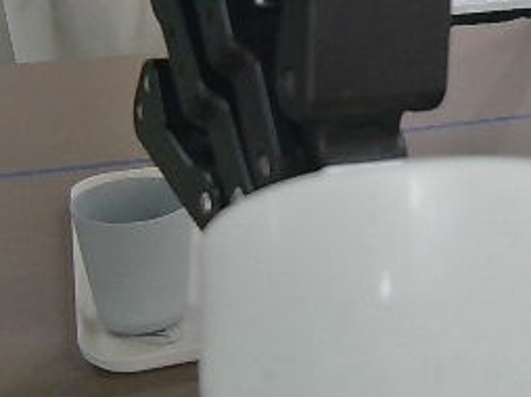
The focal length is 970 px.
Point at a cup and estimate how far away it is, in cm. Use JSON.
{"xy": [134, 230], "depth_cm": 57.7}
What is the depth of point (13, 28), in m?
1.75
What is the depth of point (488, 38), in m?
1.34
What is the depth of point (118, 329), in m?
0.61
